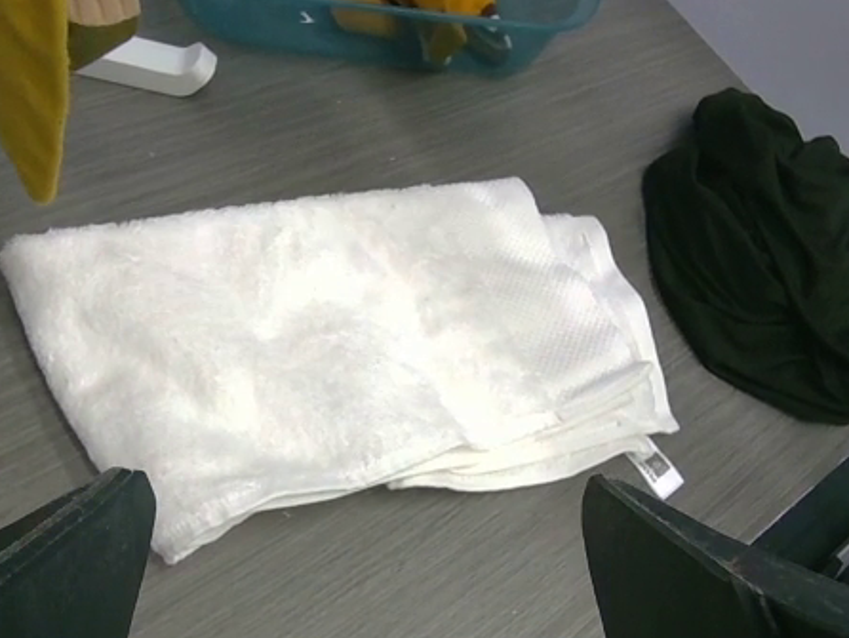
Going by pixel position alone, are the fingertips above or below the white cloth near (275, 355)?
below
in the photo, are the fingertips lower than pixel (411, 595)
no
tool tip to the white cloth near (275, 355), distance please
28.0 cm
